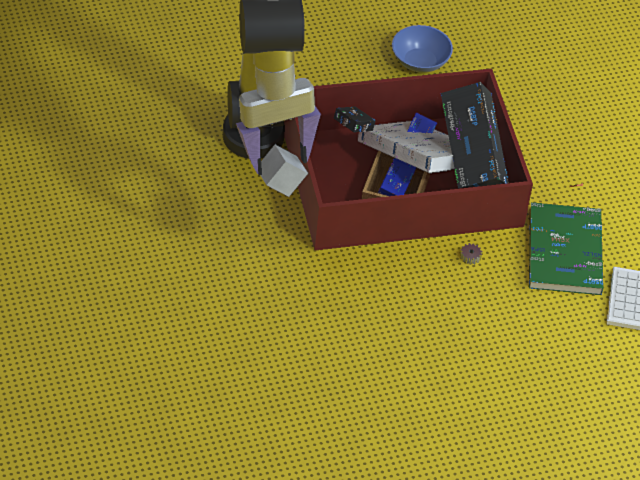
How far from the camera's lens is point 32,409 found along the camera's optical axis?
12.608ft

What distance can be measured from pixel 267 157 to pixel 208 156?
1.307 feet

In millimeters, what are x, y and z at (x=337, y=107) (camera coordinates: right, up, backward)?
(33, 252, -4272)

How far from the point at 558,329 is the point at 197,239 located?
67.8 cm

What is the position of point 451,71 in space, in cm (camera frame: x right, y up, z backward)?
(26.0, 33.4, -444.6)

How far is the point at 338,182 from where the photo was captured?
4.228 meters

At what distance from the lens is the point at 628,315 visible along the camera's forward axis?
13.281 ft

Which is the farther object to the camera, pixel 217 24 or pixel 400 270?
pixel 217 24

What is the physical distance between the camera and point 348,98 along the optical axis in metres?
4.259

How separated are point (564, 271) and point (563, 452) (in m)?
0.391

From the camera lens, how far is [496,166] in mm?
4077

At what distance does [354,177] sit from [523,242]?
34.3 centimetres

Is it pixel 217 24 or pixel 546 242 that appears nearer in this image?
pixel 546 242

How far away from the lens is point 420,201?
160.35 inches

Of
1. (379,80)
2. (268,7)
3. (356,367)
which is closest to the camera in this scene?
(268,7)

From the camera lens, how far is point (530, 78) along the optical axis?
14.595 ft

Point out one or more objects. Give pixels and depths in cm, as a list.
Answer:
- book (565, 248): 413.8 cm
- bowl (422, 48): 447.6 cm

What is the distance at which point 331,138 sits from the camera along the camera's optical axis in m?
4.301
